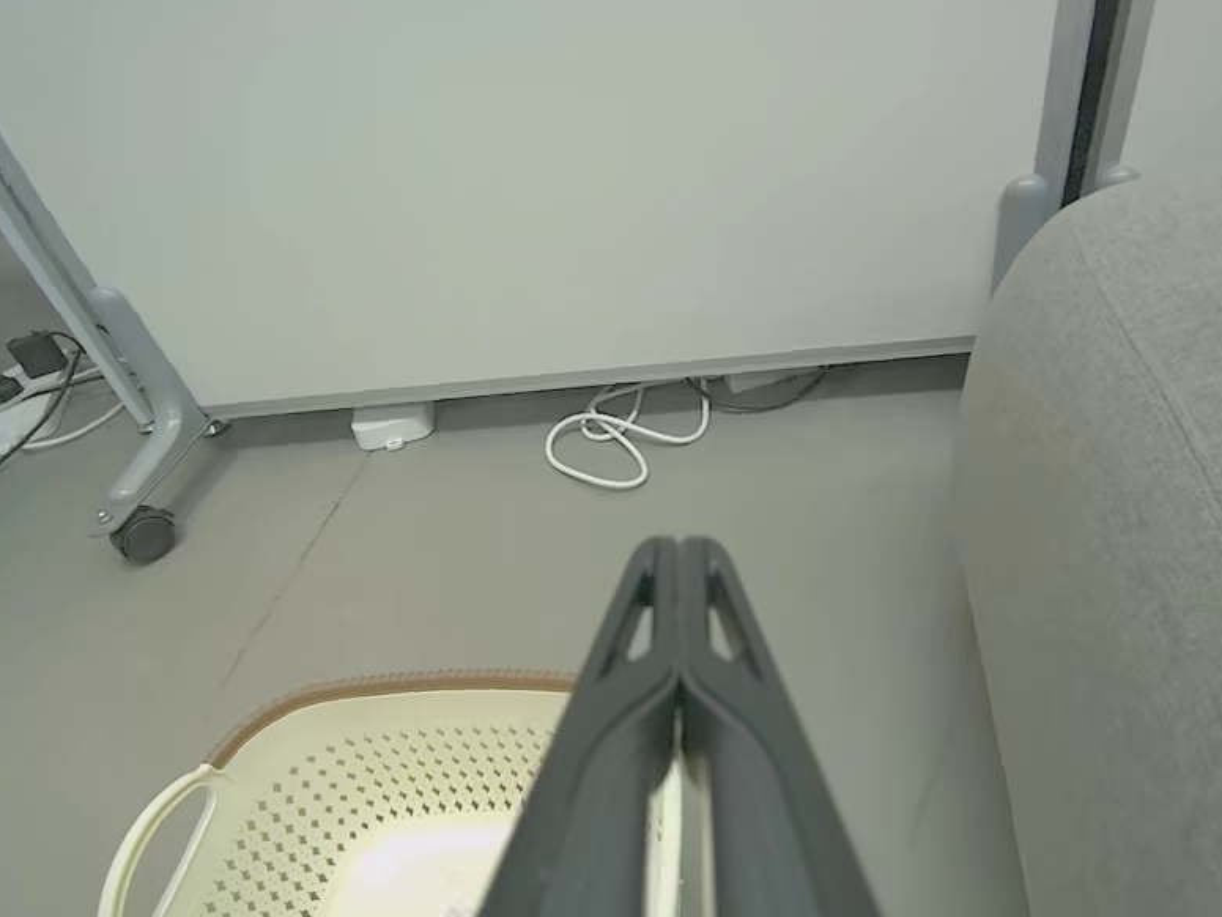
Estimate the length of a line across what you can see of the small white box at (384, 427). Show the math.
Real size ≈ 9.5 cm
Edge pixels: (353, 430), (433, 424)
Size in pixels = √((433 - 353)² + (430 - 424)²) = 80 px
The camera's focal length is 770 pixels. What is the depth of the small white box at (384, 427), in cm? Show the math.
Depth = focal length · real size / size in pixels = 770 · 9.5 / 80 = 91.4 cm
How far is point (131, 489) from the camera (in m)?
0.827
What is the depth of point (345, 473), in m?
0.913
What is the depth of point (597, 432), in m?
0.899
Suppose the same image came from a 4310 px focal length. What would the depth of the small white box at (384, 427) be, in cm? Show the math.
Depth = focal length · real size / size in pixels = 4310 · 9.5 / 80 = 511.8 cm
